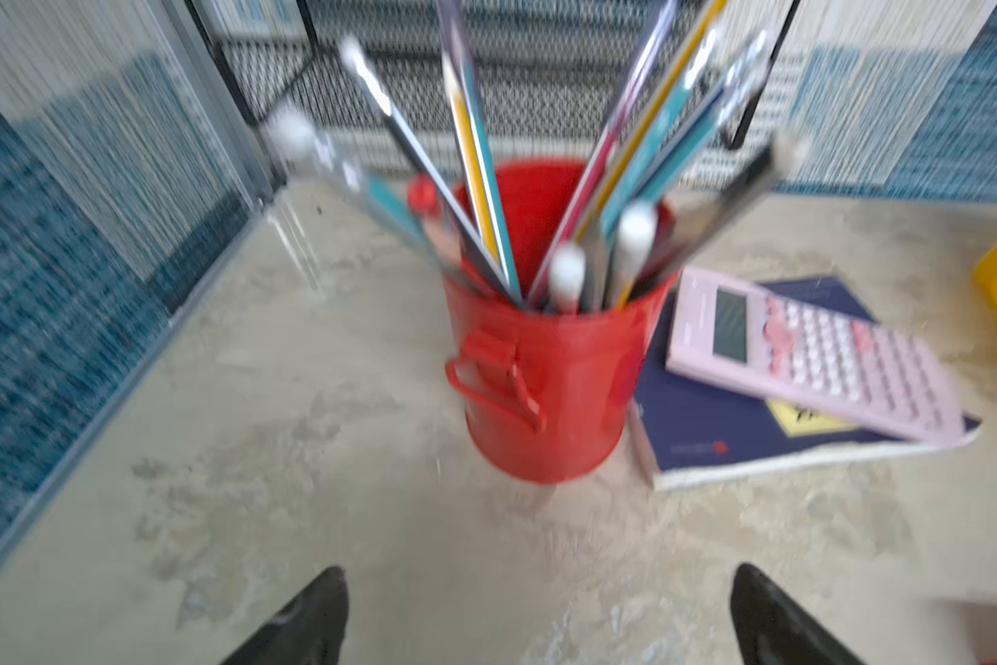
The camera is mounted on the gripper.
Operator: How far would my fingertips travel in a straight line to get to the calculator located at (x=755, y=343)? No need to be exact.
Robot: 20 cm
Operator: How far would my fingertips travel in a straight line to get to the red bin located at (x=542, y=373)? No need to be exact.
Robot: 6 cm
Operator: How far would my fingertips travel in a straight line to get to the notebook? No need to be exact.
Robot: 15 cm
